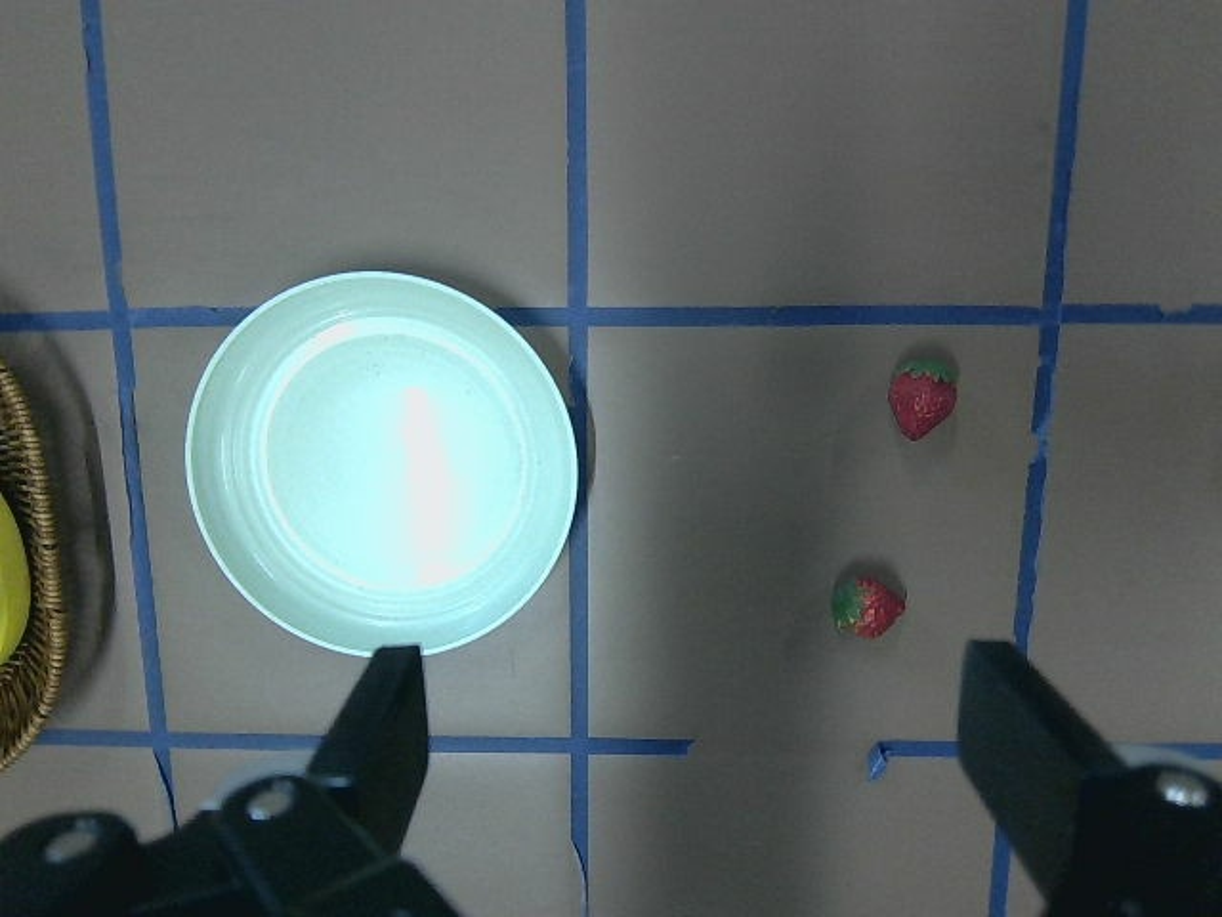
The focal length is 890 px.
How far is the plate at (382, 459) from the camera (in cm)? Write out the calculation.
Actual size: about 19.9 cm
Edge pixels: (184, 464), (577, 464)
Size in pixels = 577 - 184 = 393 px
Depth = focal length * actual size / size in pixels = 890 * 19.9 / 393 = 45.1 cm
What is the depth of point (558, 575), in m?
0.481
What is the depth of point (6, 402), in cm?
44.2
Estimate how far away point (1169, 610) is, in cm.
47.8
